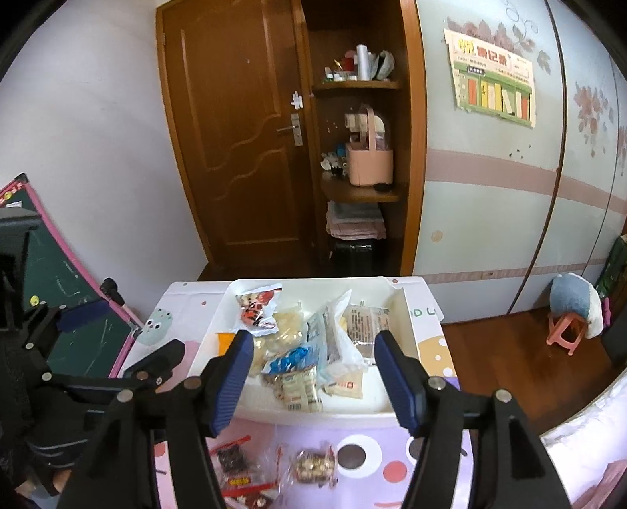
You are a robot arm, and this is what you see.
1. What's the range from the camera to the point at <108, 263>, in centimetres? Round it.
About 80 cm.
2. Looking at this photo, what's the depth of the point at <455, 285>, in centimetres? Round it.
About 100 cm.
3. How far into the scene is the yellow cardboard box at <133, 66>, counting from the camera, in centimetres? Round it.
I can't answer that: there isn't a yellow cardboard box in the photo.
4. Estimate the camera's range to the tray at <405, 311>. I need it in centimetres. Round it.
About 36 cm.
